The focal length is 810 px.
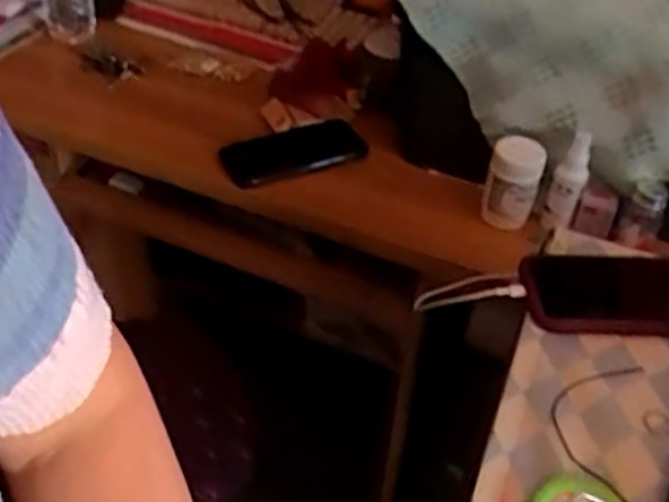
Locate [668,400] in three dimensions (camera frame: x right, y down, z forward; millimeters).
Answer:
(239, 107, 590)

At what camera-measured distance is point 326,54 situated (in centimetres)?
120.0

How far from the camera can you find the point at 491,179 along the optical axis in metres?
0.908

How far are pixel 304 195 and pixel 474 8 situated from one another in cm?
27.9

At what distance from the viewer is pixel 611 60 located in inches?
33.97

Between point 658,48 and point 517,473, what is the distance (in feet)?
1.625

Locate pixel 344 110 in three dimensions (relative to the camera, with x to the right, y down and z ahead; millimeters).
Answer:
(13, -194, 1122)

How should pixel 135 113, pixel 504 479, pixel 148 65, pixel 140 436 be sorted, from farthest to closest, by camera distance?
pixel 148 65 → pixel 135 113 → pixel 504 479 → pixel 140 436

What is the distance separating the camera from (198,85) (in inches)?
45.03

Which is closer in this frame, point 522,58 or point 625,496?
point 625,496

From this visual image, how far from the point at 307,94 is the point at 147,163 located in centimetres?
25.8

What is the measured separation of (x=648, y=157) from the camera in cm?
85.3

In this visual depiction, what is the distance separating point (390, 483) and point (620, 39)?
77.8 centimetres

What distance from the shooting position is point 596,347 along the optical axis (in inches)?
24.74

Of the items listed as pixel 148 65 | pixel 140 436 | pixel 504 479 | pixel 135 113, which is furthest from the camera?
pixel 148 65

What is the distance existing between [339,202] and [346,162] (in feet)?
0.242

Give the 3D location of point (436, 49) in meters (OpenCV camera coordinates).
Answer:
(0.115, -0.228, 0.925)

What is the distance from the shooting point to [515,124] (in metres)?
0.925

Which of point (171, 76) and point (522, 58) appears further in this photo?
point (171, 76)

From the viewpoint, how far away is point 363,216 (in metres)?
0.945

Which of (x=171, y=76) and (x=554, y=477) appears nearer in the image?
(x=554, y=477)

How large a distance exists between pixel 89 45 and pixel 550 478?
0.979 m

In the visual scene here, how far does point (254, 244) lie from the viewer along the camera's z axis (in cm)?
110.6
